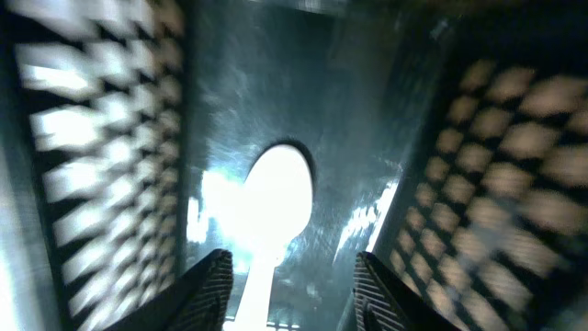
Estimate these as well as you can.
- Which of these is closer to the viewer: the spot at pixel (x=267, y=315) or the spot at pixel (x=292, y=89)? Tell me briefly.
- Going with the spot at pixel (x=292, y=89).
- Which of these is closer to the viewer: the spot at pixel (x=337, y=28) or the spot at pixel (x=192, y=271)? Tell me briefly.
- Going with the spot at pixel (x=192, y=271).
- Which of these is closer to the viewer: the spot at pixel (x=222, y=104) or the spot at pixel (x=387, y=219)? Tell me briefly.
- Going with the spot at pixel (x=222, y=104).
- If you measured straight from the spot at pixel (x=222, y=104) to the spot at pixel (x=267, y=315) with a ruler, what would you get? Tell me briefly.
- I get 134 millimeters.
